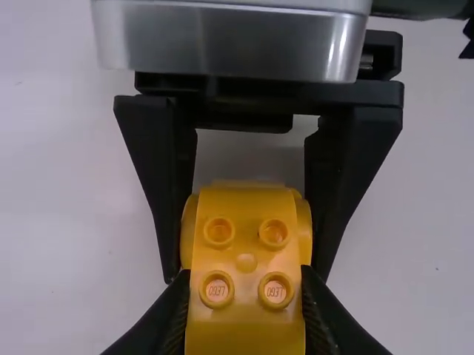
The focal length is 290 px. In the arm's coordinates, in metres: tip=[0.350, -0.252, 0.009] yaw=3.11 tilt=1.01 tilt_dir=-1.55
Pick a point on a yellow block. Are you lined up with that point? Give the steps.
Yellow block: at (247, 264)
Where the gripper would land if lowered straight down: (244, 285)
Error right in the image ≈ 0.002 m
Error up in the image ≈ 0.003 m
Image right, in the arm's axes = (cos(yaw), sin(yaw)) = (cos(3.11), sin(3.11)) = (-1.000, 0.032)
Image up, in the arm's axes = (-sin(yaw), cos(yaw)) = (-0.032, -1.000)
Move = error right · image right + error up · image up = 0.002 · (-1.000, 0.032) + 0.003 · (-0.032, -1.000) = (-0.002, -0.003) m
Goal = tip + move = (0.350, -0.252) + (-0.002, -0.003) = (0.348, -0.255) m
Length of the move = √((-0.002)² + (-0.003)²) = 0.004 m
Lined up (within 0.02 m)? 0.004 < 0.02, so yes
